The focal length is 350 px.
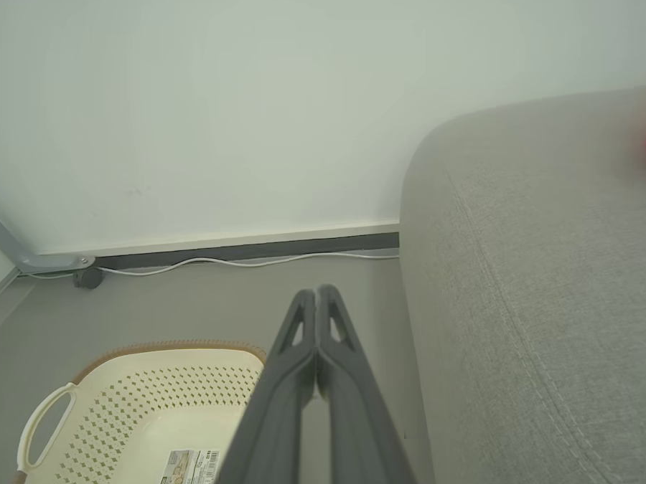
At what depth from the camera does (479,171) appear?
1.184 feet

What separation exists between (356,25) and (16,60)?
0.59m

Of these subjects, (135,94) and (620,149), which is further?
(135,94)

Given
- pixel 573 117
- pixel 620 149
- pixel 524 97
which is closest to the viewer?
pixel 620 149

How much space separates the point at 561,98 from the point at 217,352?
564 millimetres

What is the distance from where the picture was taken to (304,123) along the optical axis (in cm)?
66.2

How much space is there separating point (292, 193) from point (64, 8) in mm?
486

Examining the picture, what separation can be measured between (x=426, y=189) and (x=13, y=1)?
0.71 m

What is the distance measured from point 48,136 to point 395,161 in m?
0.70

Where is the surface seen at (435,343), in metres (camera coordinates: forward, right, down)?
(0.325, 0.104, 0.095)

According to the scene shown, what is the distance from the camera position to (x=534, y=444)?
0.18 metres

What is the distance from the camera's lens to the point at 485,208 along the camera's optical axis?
318mm

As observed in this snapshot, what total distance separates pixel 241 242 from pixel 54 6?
1.724ft

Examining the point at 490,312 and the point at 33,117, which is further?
the point at 33,117

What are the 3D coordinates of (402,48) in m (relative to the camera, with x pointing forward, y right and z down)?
(0.579, 0.125, -0.307)

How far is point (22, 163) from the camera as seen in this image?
73.5cm

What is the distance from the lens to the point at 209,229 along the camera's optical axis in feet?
2.73

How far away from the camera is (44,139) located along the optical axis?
0.70m

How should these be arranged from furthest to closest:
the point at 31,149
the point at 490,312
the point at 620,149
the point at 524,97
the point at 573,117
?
the point at 31,149
the point at 524,97
the point at 573,117
the point at 620,149
the point at 490,312

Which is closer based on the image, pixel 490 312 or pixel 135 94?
pixel 490 312

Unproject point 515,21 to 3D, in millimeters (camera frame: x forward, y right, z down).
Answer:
(547, 287, -331)

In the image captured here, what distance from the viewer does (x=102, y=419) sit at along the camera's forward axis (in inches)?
18.96

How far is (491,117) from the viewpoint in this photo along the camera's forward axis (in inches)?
17.75
